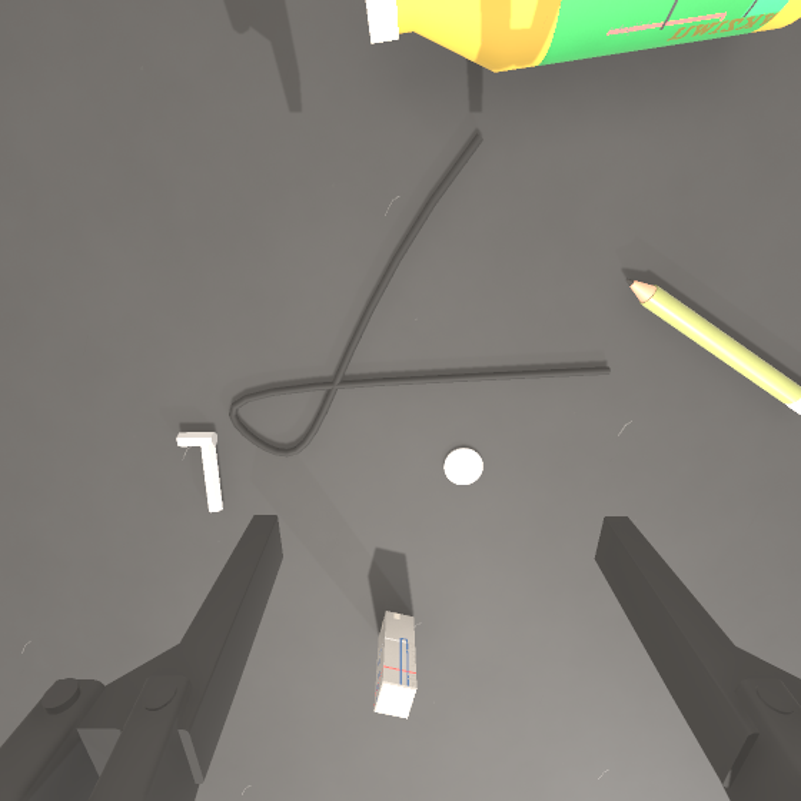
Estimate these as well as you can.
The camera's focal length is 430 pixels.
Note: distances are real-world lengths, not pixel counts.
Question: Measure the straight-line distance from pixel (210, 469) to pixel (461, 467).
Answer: About 16.2 centimeters

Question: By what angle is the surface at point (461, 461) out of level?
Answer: About 0°

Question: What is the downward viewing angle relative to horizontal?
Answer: About 77°

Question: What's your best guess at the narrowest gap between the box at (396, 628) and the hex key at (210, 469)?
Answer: About 13.5 centimeters

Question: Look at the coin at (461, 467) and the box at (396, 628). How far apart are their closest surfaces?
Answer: About 10.6 centimeters

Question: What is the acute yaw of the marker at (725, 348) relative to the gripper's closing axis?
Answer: About 32°

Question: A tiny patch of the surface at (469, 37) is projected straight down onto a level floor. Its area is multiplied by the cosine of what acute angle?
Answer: About 77°

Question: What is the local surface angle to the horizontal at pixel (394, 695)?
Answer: About 0°

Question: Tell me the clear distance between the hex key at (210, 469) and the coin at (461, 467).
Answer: About 14.8 centimeters

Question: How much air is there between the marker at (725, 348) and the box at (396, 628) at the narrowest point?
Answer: About 25.7 centimeters

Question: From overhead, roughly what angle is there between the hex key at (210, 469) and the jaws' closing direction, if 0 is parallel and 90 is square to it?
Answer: About 89°

